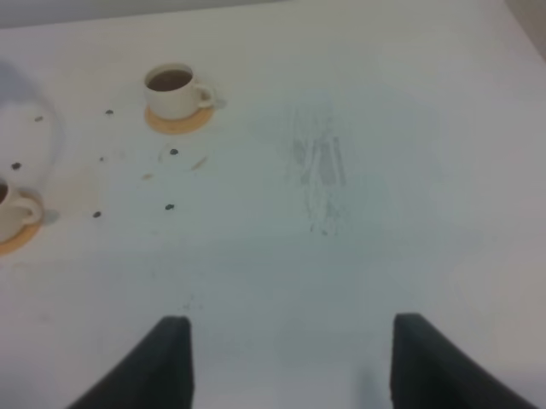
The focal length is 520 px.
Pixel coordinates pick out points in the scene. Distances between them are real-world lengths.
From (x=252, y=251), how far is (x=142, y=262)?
93 mm

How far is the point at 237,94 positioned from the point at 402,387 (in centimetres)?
49.8

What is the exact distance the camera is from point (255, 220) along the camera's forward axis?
457 millimetres

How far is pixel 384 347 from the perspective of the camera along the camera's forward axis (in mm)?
372

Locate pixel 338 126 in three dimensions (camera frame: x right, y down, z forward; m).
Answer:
(0.064, -0.081, 0.530)

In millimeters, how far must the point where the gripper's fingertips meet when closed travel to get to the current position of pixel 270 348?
268

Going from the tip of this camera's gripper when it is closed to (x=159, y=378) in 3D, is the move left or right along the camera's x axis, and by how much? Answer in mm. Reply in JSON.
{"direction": "left", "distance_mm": 23}

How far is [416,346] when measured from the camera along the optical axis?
100mm

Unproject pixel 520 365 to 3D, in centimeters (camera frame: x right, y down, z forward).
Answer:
(16.7, 10.9, 35.7)

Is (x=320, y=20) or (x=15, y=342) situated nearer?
(x=15, y=342)

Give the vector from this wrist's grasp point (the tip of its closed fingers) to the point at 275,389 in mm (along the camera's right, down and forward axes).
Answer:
(-2, 96, 238)

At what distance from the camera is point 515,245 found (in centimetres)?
42.2

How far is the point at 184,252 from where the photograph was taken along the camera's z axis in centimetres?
44.0

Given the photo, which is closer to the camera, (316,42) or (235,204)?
(235,204)

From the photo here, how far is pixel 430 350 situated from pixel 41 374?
356 millimetres

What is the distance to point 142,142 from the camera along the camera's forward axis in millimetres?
534

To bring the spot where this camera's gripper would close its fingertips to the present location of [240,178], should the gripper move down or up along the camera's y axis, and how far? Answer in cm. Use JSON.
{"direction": "up", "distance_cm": 5.6}

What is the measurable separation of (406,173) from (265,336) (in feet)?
0.673

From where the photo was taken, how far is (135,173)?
50.6cm

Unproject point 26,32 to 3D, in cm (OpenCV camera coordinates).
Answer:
(-32.6, -22.7, 68.7)

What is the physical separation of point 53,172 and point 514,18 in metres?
0.555

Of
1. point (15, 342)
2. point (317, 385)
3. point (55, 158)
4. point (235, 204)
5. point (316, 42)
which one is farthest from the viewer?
point (316, 42)

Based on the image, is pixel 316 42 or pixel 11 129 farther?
pixel 316 42

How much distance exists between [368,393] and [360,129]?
0.269 metres

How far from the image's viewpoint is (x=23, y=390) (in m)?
0.371

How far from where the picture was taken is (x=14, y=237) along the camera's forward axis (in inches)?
17.93

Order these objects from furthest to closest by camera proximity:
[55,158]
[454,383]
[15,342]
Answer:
1. [55,158]
2. [15,342]
3. [454,383]
